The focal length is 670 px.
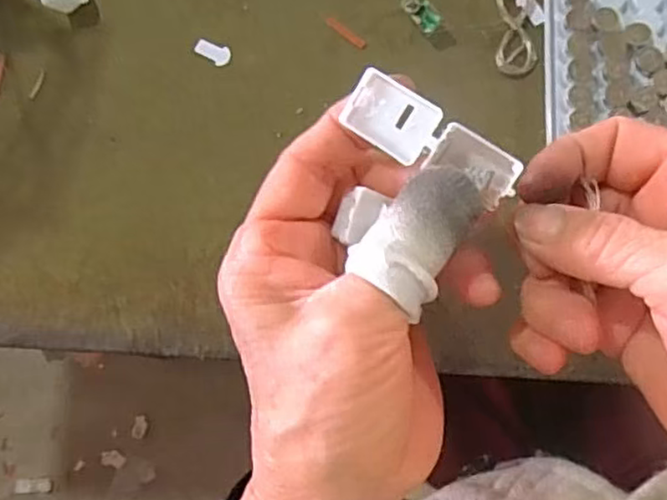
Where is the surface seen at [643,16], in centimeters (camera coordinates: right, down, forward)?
(13.8, -10.4, 29.3)

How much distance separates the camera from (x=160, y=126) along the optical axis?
317mm

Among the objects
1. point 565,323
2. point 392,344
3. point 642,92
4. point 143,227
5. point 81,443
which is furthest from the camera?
point 81,443

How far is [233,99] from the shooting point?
1.038 feet

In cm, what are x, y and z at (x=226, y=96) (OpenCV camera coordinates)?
(-5.1, -7.3, 31.7)

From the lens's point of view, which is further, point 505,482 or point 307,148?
point 505,482

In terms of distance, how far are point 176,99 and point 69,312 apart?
0.111 meters

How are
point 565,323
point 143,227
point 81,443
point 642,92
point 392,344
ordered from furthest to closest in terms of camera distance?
point 81,443
point 143,227
point 642,92
point 565,323
point 392,344

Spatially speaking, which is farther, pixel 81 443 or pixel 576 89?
pixel 81 443

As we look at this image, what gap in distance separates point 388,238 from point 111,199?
0.173 meters

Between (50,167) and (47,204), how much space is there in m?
0.018

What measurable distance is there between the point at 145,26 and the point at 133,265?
0.378 feet

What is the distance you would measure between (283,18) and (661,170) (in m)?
0.187

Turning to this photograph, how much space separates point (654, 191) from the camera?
0.209 meters

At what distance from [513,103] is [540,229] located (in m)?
0.108

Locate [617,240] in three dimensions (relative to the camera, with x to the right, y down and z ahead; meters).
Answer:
(0.082, -0.003, 0.190)

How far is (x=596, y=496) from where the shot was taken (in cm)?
30.6

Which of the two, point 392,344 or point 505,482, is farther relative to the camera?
point 505,482

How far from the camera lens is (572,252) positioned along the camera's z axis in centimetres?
19.9

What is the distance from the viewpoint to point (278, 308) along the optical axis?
0.656 ft

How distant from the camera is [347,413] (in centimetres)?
18.2

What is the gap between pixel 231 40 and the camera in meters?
0.317

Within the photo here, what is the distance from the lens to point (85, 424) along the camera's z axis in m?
1.038
